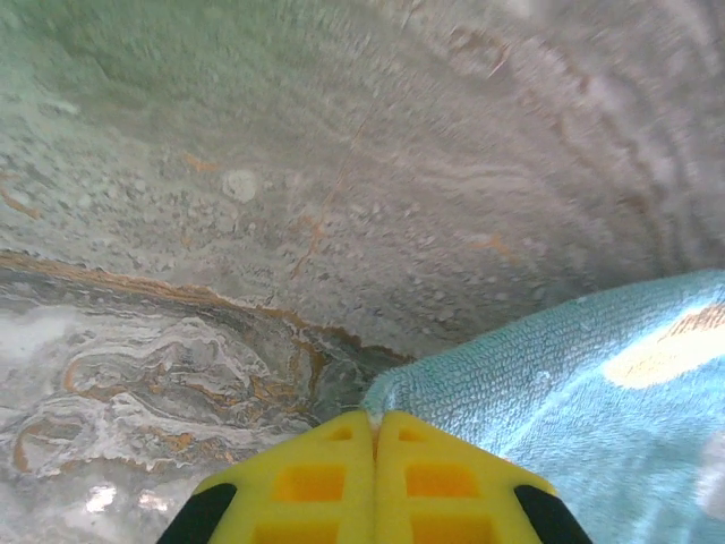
**Question:** Find the depth of the towel at pixel (566, 375). (Unit: m)
**Answer:** 0.125

**Question:** How far is point (390, 432) from where the picture was taken (m)?
**Answer:** 0.080

**Question:** Need to know if point (394, 266) is further from the camera than point (570, 513).
**Answer:** yes

**Question:** Estimate how far from the lens point (272, 325) is. (Unit: m)
**Answer:** 0.146

**Question:** Roughly how far is the towel at pixel (566, 375) from point (394, 266) in the actual scene (m)?
**Answer:** 0.063

**Question:** Camera distance of point (153, 219) (m)?
**Answer:** 0.135

